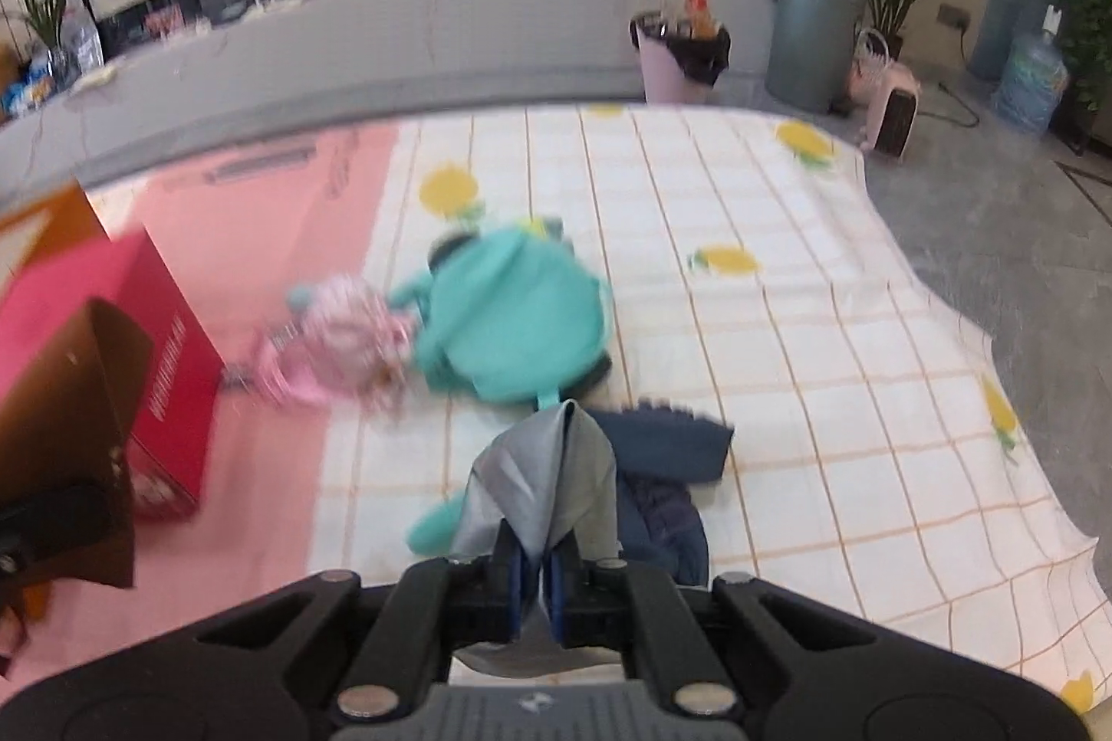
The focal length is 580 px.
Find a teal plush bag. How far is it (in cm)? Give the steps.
Location: (515, 316)
Endpoints: (427, 381), (585, 269)
Size in the image = sqrt((585 - 427)^2 + (381 - 269)^2) = 194 px
True size ≈ 9.9 cm
Depth = focal length * true size / size in the image = 580 * 9.9 / 194 = 29.6 cm
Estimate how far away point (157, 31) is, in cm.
129.6
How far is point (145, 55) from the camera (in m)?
1.21
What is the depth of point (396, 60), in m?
1.37
